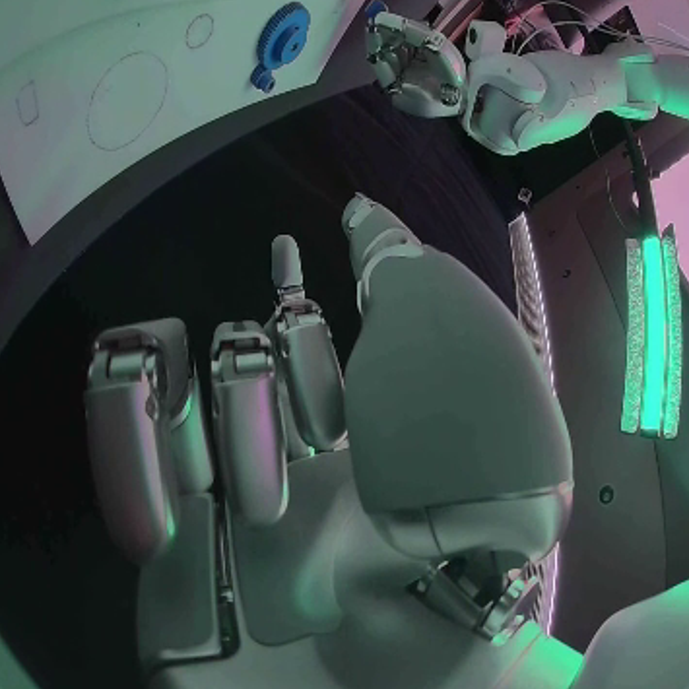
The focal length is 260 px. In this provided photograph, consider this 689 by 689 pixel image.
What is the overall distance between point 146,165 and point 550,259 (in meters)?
2.570

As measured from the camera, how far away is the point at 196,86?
154mm

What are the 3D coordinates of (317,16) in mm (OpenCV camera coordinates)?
(-35, -283, 191)

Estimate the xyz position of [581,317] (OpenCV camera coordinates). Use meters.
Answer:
(1.648, -0.091, 1.368)

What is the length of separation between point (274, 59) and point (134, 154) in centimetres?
14.9

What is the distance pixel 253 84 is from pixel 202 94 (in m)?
0.064

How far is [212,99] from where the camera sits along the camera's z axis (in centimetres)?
18.3

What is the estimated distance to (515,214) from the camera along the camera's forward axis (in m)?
2.193

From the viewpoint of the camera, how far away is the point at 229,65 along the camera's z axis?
6.46 inches

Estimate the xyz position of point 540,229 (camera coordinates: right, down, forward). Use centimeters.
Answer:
(190.3, -83.3, 198.4)

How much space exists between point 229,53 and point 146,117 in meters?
0.083

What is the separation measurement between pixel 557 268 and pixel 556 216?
583mm

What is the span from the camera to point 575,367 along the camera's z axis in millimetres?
1296

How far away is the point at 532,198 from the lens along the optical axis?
2069 mm

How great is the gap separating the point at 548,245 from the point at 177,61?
2665 mm

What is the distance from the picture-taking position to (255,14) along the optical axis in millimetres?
135

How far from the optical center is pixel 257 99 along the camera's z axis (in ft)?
0.801

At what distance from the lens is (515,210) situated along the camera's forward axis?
2.175 meters
